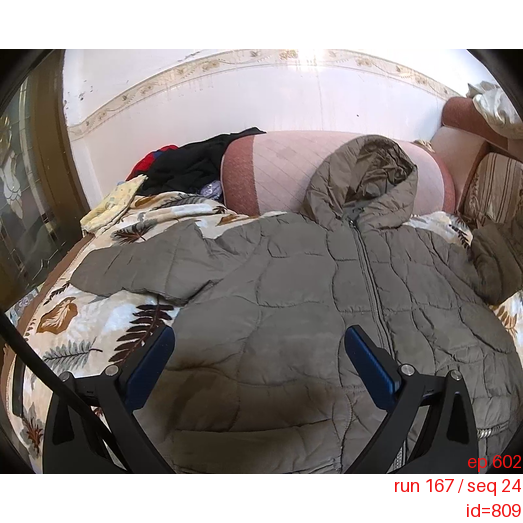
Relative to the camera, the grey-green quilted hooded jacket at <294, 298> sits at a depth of 9.4 in.
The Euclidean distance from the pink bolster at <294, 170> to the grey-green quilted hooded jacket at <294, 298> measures 14.3 in.
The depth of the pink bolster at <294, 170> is 18.2 in.
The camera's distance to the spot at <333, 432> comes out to 4.6 in.
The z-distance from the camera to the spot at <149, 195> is 21.9 in.
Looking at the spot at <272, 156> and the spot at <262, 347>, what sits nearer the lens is the spot at <262, 347>.
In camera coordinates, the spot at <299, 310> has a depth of 8.8 in.
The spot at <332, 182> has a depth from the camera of 14.1 in.
